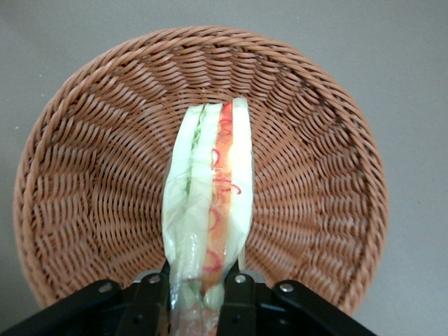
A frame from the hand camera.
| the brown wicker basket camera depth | 249 mm |
